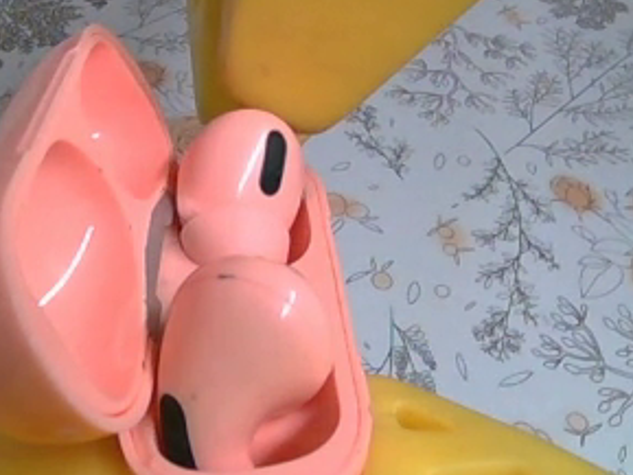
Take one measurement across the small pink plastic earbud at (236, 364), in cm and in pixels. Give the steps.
Physical size ~ 1.4 cm
Opposite edges: (158, 364), (331, 364)
Apparent size = 331 - 158 = 173 px
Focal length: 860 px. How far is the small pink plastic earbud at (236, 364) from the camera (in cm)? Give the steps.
Depth = focal length * physical size / apparent size = 860 * 1.4 / 173 = 7.0 cm
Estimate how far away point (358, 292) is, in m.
0.32
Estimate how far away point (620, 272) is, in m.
0.34
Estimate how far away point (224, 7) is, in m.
0.10
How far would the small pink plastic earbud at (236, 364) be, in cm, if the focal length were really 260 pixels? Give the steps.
Depth = focal length * physical size / apparent size = 260 * 1.4 / 173 = 2.1 cm
